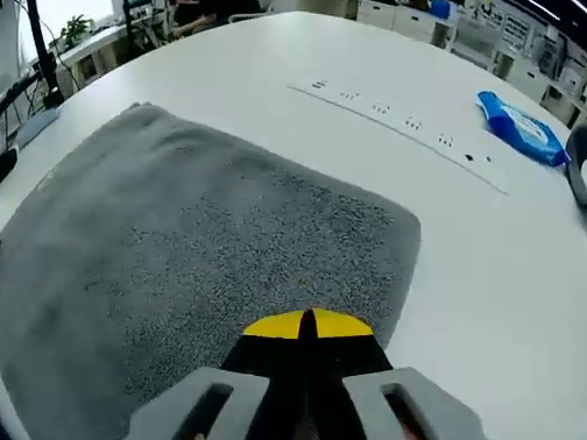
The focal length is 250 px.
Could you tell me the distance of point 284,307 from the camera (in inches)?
4.76

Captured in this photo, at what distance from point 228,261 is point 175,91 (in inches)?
10.80

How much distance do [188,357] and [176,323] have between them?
0.02 m

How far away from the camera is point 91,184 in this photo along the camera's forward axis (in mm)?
173

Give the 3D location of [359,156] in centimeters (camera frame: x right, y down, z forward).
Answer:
(5.7, -5.4, 20.2)

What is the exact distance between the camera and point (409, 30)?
160.6 centimetres

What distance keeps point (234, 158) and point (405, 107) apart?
219 mm

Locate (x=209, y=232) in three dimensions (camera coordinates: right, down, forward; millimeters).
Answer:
(-52, 8, 147)

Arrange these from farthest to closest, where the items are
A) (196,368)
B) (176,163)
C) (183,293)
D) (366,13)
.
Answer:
(366,13)
(176,163)
(183,293)
(196,368)

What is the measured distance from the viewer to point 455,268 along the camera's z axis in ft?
0.47

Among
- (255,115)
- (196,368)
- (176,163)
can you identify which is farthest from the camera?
(255,115)

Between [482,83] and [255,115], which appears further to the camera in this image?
[482,83]

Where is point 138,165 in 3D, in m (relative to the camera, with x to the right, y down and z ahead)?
(-0.139, -0.045, 0.184)

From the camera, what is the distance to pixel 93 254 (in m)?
0.14

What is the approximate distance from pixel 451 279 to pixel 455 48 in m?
2.46

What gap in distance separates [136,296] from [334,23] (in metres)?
0.79

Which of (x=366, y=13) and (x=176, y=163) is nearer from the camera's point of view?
(x=176, y=163)

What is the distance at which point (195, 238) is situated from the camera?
14.4 centimetres

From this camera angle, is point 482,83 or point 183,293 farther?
point 482,83

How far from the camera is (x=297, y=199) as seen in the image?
0.16 meters

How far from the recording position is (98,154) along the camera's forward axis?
0.649 ft

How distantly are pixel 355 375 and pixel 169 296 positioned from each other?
0.11 m

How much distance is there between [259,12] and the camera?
1.39 metres
